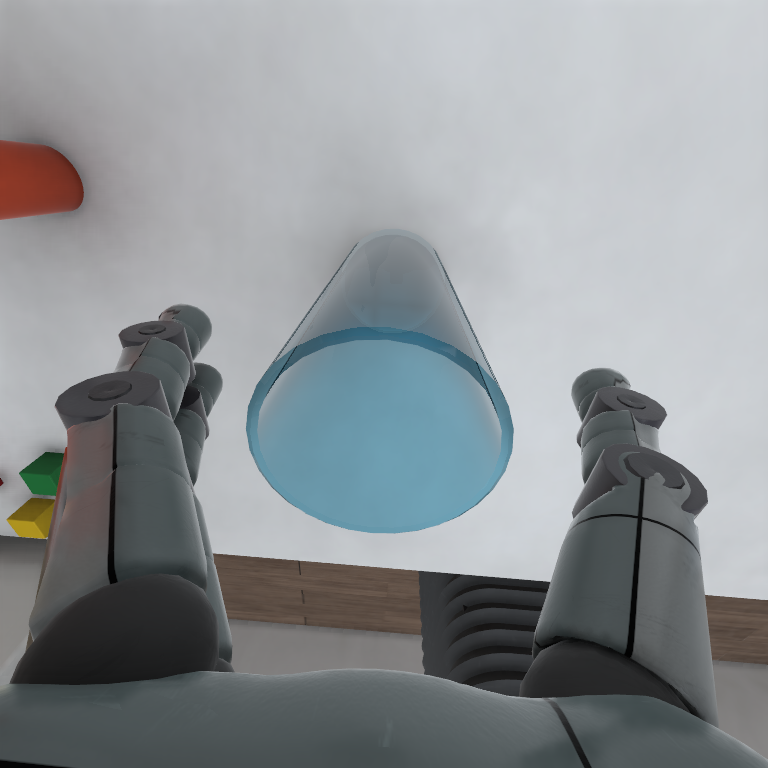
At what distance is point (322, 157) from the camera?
6.59 inches

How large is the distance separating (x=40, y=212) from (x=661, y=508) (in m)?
0.263

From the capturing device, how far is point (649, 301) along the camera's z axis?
0.643ft

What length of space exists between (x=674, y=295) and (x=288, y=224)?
0.219 m

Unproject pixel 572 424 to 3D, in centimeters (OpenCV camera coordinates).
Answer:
(13.4, 2.9, 24.3)

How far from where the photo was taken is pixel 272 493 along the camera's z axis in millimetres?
294

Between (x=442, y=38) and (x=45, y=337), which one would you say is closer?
(x=442, y=38)

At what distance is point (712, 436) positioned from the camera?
0.243 m

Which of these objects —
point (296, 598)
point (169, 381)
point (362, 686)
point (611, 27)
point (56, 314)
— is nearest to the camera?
point (362, 686)

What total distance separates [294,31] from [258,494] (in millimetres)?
296

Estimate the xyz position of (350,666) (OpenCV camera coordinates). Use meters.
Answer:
(-0.180, 1.520, 1.843)

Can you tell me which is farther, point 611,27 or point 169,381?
point 611,27

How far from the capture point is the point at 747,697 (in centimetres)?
184.8

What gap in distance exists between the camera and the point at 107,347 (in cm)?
22.8

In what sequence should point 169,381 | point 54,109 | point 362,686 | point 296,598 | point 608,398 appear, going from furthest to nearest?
point 296,598 > point 54,109 > point 608,398 > point 169,381 > point 362,686

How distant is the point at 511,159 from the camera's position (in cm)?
16.4

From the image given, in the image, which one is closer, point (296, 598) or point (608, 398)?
point (608, 398)

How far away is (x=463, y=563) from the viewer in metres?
0.334

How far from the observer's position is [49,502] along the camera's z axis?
30.8cm

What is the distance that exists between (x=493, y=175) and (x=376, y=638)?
2.380 meters

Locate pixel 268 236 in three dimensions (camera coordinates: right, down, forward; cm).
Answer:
(-6.3, -8.1, 18.7)

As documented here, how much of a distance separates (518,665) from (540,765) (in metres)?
0.649

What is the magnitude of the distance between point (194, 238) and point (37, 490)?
0.814 ft
